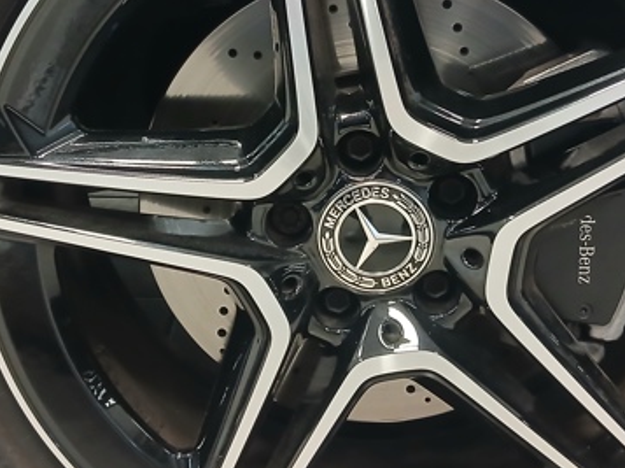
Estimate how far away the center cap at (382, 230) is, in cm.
68.6
